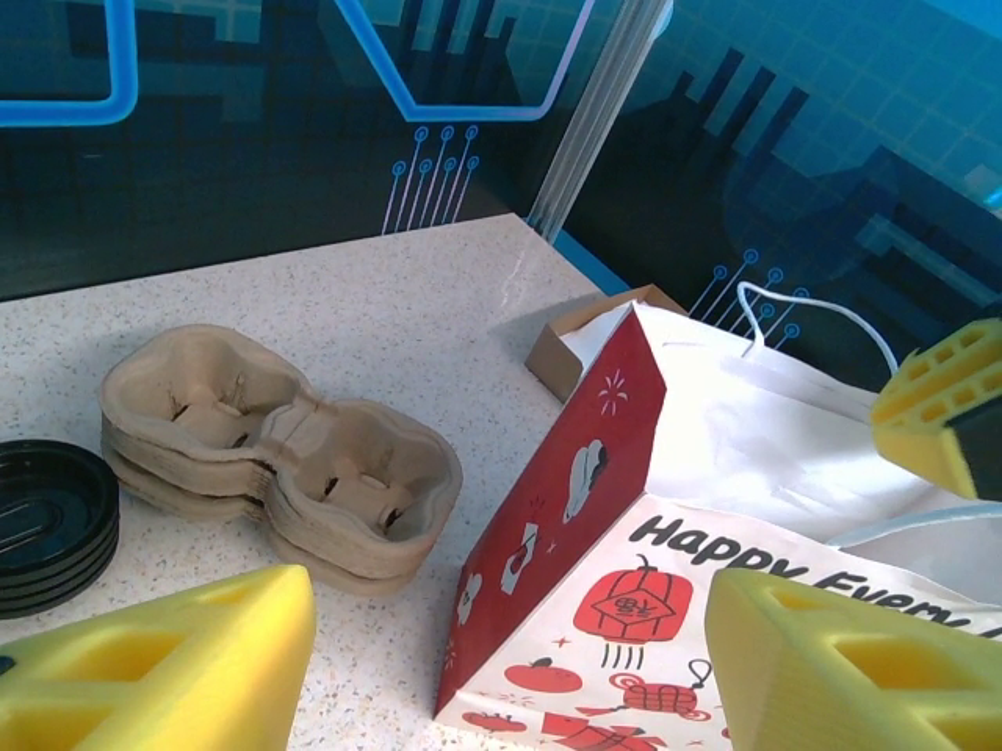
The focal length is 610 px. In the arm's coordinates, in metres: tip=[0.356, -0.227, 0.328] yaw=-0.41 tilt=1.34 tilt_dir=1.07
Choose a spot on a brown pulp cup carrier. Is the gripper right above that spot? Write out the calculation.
Brown pulp cup carrier: pixel (216, 431)
Spot straight below the gripper: below the picture
Gap right in the picture ≈ -0.108 m
Gap up in the picture ≈ 0.221 m
Picture right, in the arm's axes = (cos(yaw), sin(yaw)) = (cos(-0.41), sin(-0.41)) = (0.917, -0.399)
Picture up, in the arm's axes = (-sin(yaw), cos(yaw)) = (0.399, 0.917)
Move = gap right × picture right + gap up × picture up = -0.108 × (0.917, -0.399) + 0.221 × (0.399, 0.917) = (-0.011, 0.246) m
Target = tip + move = (0.356, -0.227) + (-0.011, 0.246) = (0.345, 0.019) m
Length of the move = √((-0.011)² + 0.246²) = 0.246 m
Lined up (within 0.02 m)? 0.246 ≥ 0.02, so no
